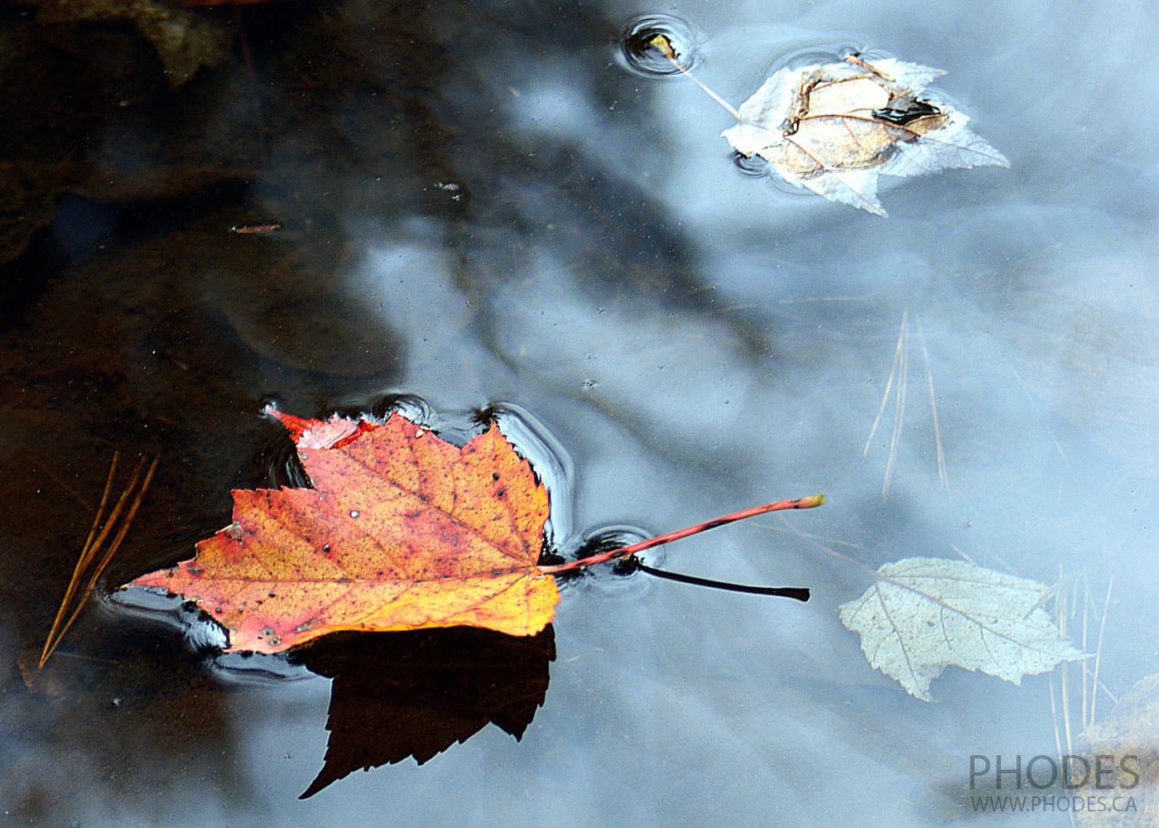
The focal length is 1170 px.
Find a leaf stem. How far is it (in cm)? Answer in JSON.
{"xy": [685, 533], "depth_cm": 20.7}
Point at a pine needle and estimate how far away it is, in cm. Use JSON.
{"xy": [100, 549], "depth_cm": 20.9}
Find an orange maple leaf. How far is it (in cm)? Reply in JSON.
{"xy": [376, 541], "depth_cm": 19.2}
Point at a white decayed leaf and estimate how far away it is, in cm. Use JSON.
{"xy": [855, 127], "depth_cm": 26.1}
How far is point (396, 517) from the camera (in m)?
0.194
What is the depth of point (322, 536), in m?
0.192
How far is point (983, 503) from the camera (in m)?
0.215
